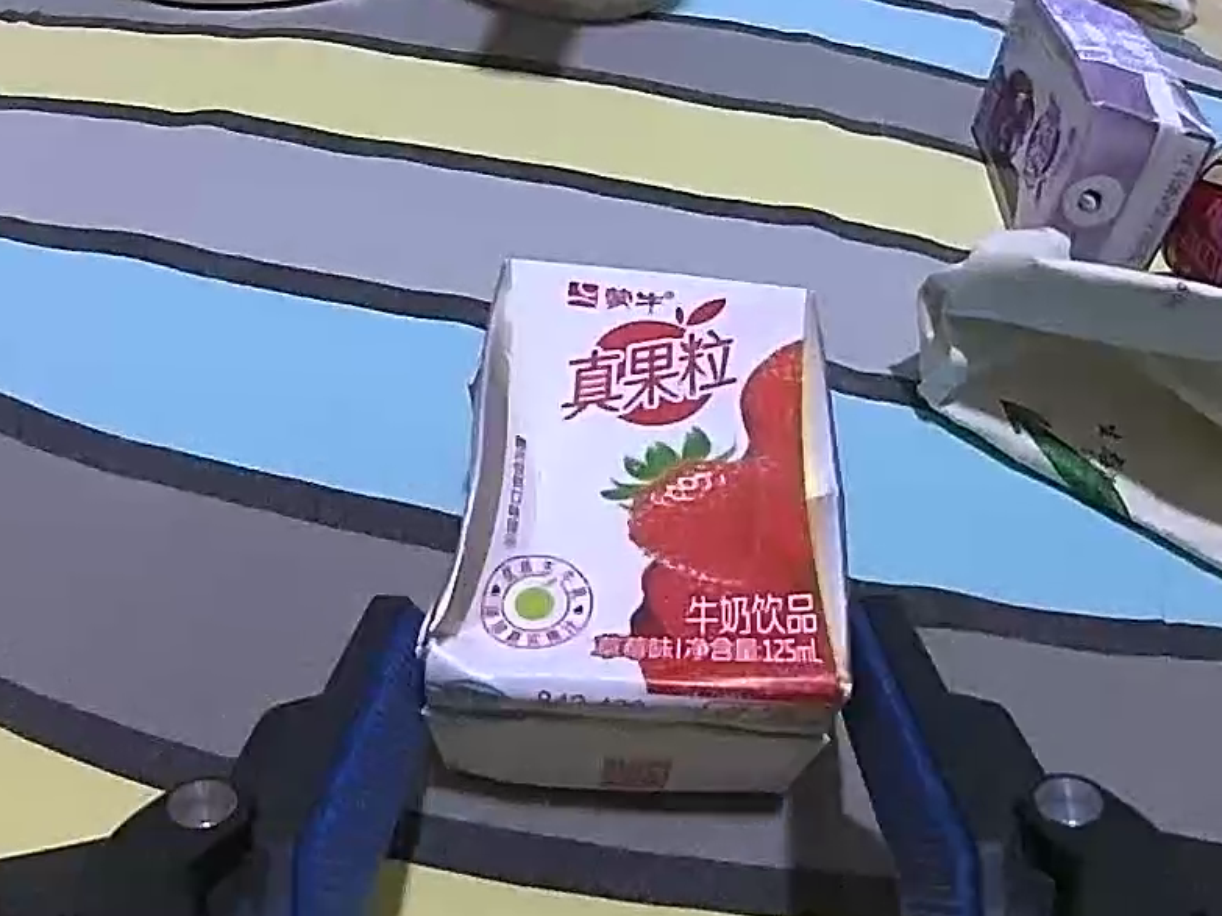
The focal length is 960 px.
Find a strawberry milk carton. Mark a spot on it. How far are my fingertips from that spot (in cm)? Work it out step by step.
Where the fingertips would meet: at (640, 617), depth ≈ 13.1 cm
Strawberry milk carton: at (637, 621), depth ≈ 11.2 cm
Ahead = object depth - fingertip depth = 11.2 - 13.1 = -1.9 cm
Right of the fingertips ≈ 0.0 cm
Down from the fingertips ≈ -0.4 cm
Total distance = sqrt(ahead^2 + right^2 + down^2) = sqrt((-1.9)^2 + 0.0^2 + (-0.4)^2) = 1.9 cm
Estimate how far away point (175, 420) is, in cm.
15.9
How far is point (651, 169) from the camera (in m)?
0.233
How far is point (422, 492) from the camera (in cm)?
15.8
